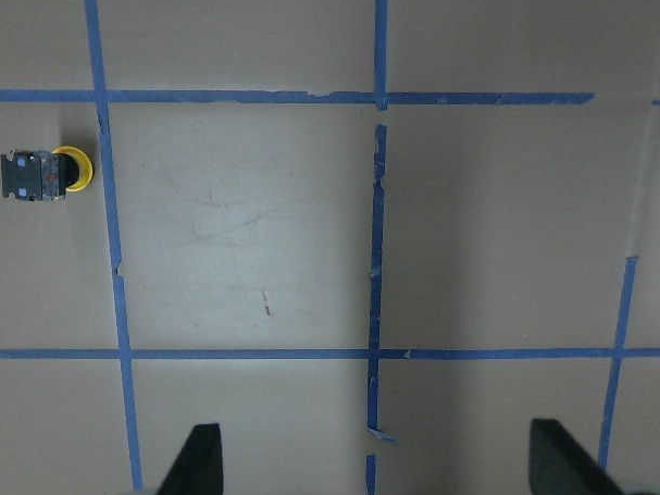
pixel column 192, row 159 camera depth: 44.6 cm
camera depth of pixel column 373, row 247: 46.7 cm
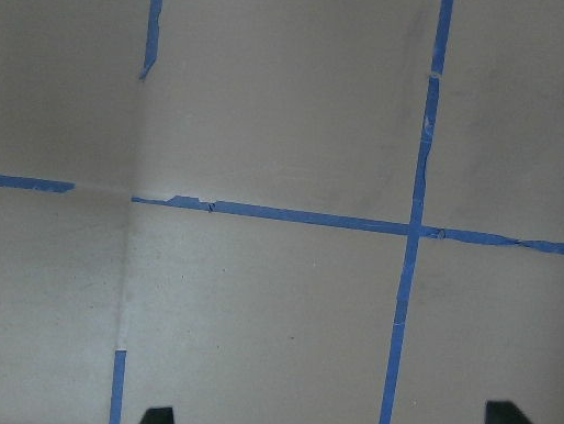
pixel column 78, row 249 camera depth: 46.0 cm
camera depth of pixel column 462, row 138: 43.9 cm
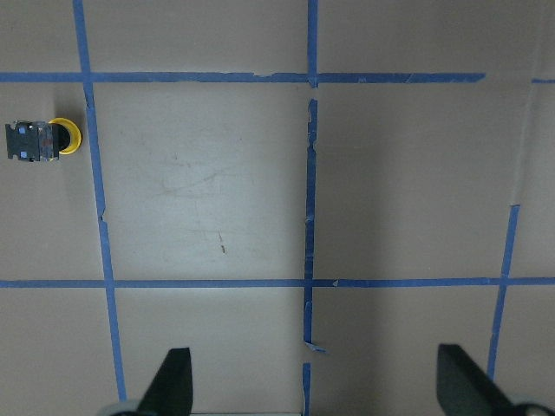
pixel column 35, row 366 camera depth: 51.5 cm
camera depth of pixel column 393, row 281: 49.3 cm
